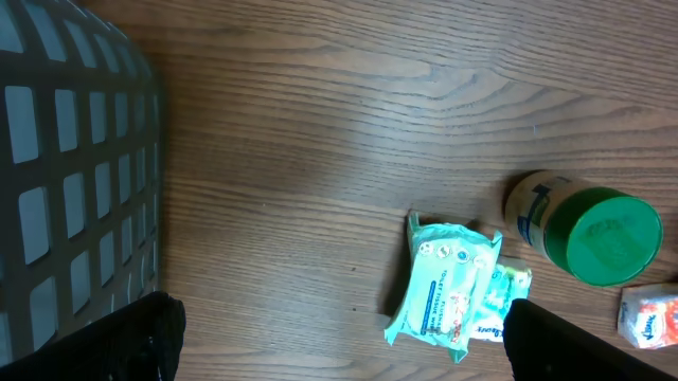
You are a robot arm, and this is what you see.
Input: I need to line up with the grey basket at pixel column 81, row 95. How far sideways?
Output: Probably 10.5 centimetres to the left.
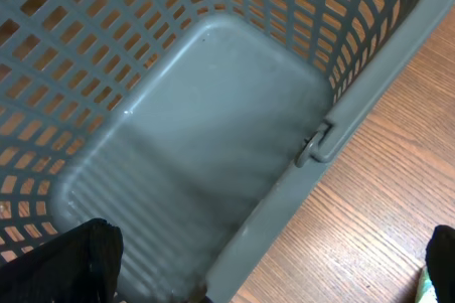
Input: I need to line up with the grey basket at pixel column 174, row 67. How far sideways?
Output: Probably 13.4 centimetres to the left.
